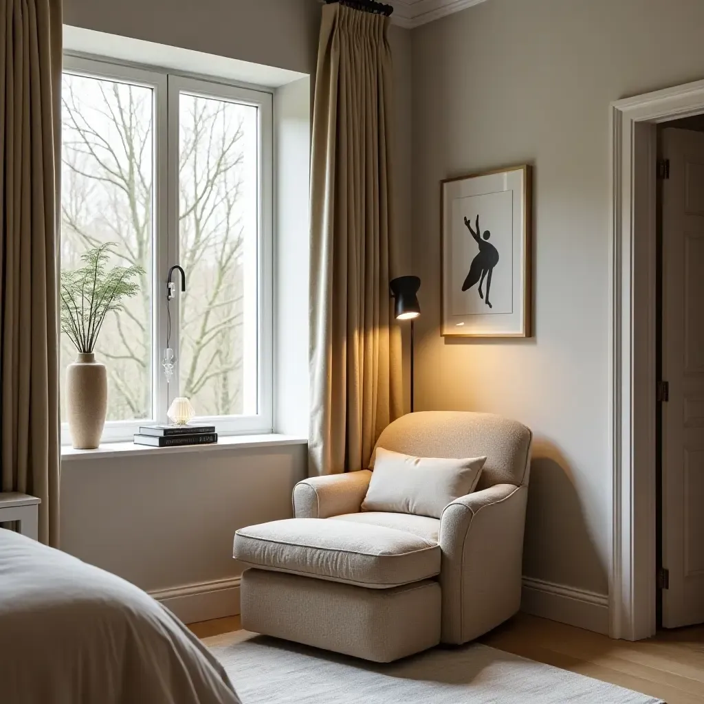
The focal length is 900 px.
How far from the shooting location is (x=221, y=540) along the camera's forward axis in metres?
3.94

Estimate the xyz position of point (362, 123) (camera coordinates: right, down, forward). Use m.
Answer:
(0.05, -1.07, 4.23)

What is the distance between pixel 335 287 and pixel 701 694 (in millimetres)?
2213

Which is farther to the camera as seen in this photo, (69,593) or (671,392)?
(671,392)

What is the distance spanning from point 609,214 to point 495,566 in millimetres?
1477

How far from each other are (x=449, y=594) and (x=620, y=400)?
40.6 inches

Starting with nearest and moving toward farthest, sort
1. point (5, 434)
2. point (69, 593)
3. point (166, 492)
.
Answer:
1. point (69, 593)
2. point (5, 434)
3. point (166, 492)

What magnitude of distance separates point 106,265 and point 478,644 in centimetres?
223

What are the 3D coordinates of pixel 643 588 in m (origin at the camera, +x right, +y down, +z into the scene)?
(1.16, 0.95, 3.59)

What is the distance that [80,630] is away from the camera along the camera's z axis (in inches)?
60.2

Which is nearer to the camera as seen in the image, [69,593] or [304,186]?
[69,593]

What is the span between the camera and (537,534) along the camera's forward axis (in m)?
3.94

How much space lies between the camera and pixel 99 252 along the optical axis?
3766mm

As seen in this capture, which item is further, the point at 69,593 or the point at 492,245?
the point at 492,245

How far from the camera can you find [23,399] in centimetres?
322

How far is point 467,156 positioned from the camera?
14.0 ft

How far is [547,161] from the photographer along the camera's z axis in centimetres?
390

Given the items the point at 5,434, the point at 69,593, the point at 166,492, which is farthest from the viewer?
the point at 166,492

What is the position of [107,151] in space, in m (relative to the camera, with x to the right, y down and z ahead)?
(-1.08, -0.88, 3.97)

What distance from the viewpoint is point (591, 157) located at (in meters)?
3.71

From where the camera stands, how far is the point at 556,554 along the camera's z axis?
3.86 m

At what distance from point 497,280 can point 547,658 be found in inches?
65.1

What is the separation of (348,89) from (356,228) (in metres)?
0.64
